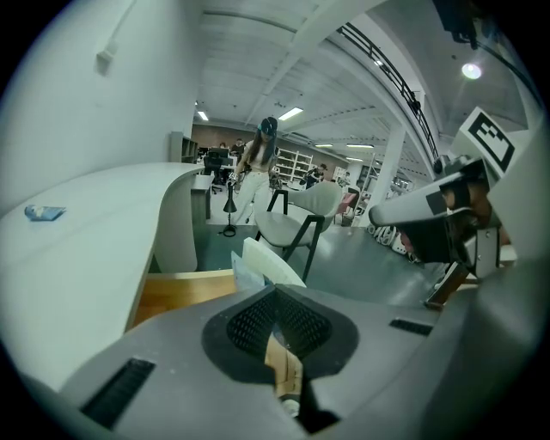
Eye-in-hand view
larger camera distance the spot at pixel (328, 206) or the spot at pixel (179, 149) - the spot at pixel (179, 149)
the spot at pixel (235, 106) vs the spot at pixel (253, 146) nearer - the spot at pixel (253, 146)
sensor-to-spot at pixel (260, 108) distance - 3.24 meters
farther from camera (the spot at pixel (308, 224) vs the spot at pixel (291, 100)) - the spot at pixel (291, 100)
